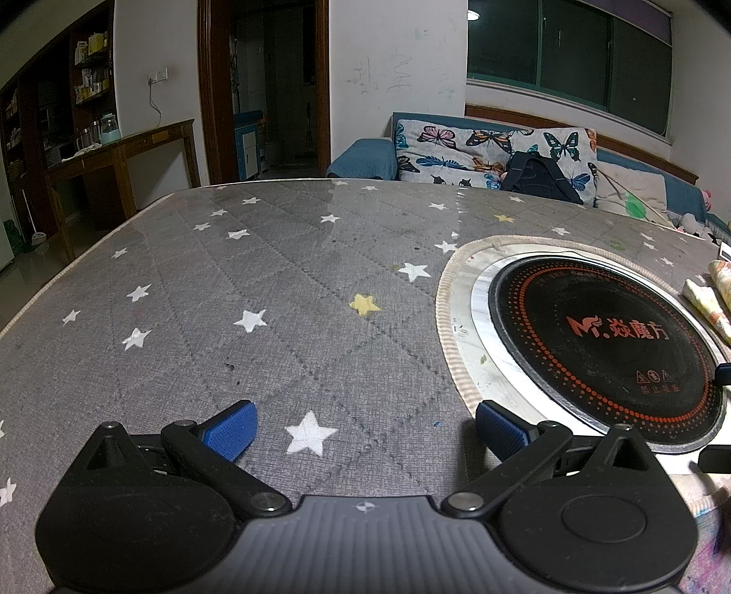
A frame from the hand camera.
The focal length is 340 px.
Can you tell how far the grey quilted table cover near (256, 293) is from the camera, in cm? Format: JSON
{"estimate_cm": 21}
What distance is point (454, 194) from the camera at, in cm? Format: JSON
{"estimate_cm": 42}
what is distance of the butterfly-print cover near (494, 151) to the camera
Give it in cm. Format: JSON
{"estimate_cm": 147}
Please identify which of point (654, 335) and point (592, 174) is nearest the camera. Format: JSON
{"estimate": "point (654, 335)"}
